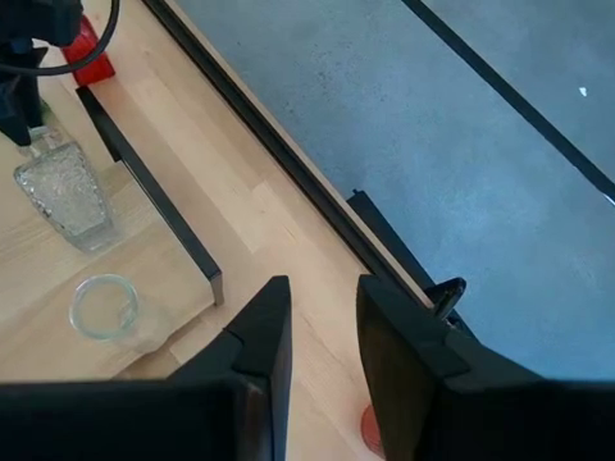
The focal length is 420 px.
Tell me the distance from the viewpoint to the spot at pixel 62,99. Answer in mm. ~521 mm
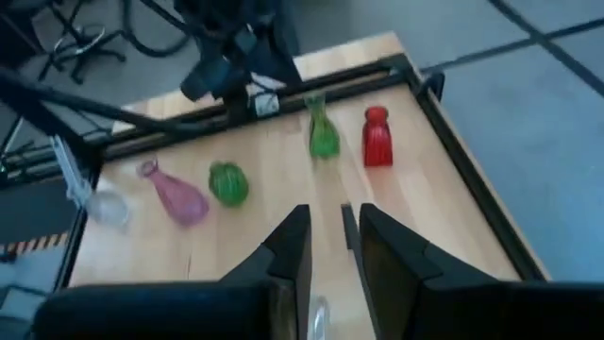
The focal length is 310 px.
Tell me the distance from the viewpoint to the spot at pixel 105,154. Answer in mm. ~698 mm
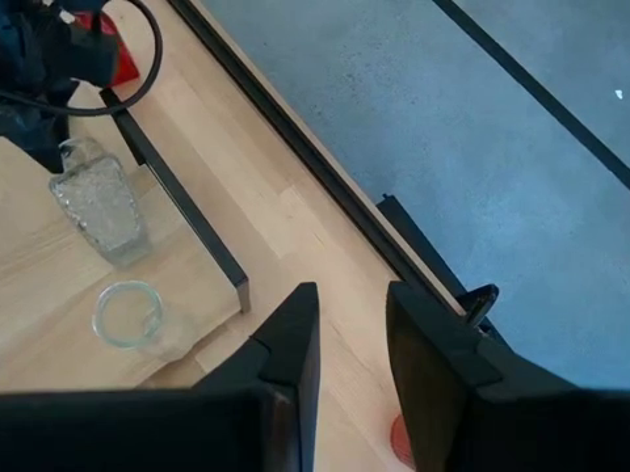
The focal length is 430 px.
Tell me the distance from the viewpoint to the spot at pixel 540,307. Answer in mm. ~1437 mm
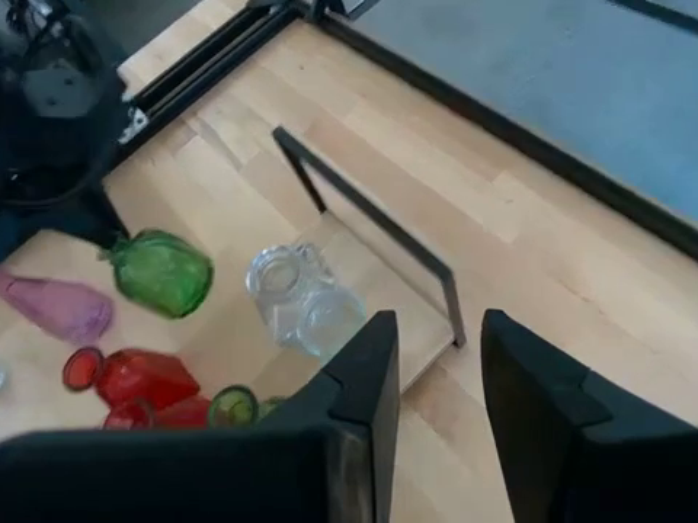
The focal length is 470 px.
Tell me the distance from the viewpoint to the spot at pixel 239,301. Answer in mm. ~501 mm
